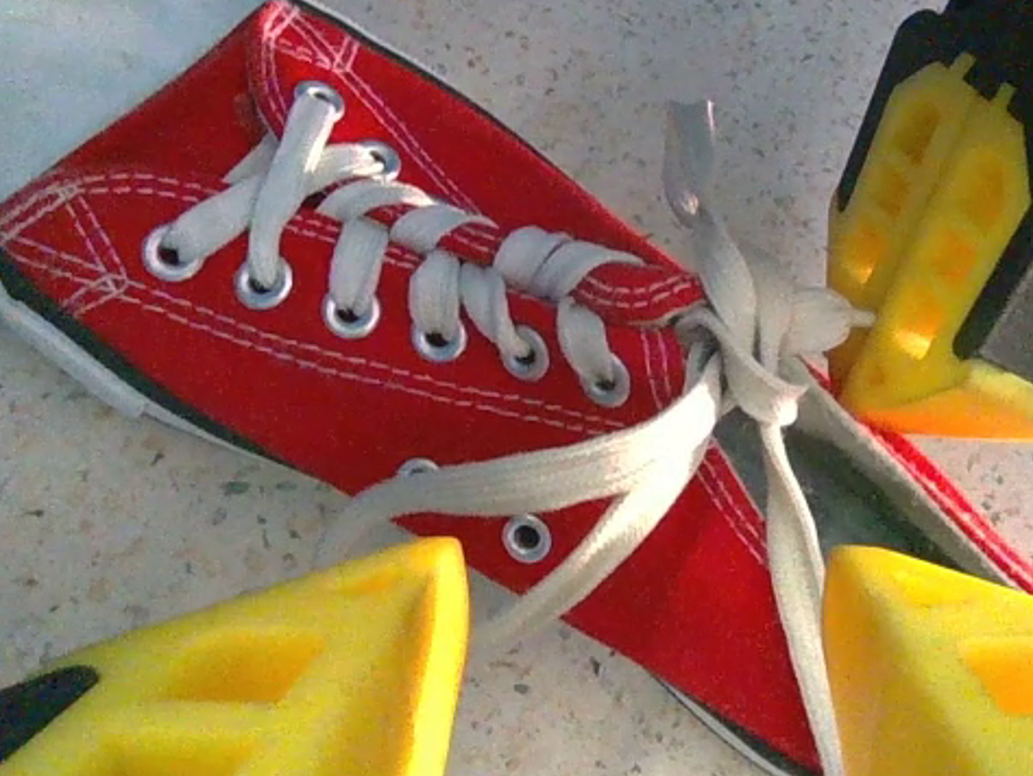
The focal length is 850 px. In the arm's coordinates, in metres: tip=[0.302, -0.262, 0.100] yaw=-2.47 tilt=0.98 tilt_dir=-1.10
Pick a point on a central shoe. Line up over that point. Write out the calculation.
Central shoe: at (280, 247)
Spot straight below the gripper: (564, 628)
Offset right in the picture ≈ -0.053 m
Offset up in the picture ≈ 0.059 m
Picture right, in the arm's axes = (cos(yaw), sin(yaw)) = (cos(-2.47), sin(-2.47)) = (-0.783, -0.622)
Picture up, in the arm's axes = (-sin(yaw), cos(yaw)) = (0.622, -0.783)
Move = offset right × picture right + offset up × picture up = -0.053 × (-0.783, -0.622) + 0.059 × (0.622, -0.783) = (0.078, -0.013) m
New position = tip + move = (0.302, -0.262) + (0.078, -0.013) = (0.380, -0.275) m
Length of the move = √(0.078² + (-0.013)²) = 0.079 m
Lined up before moving (within 0.02 m)? 0.079 ≥ 0.02, so no
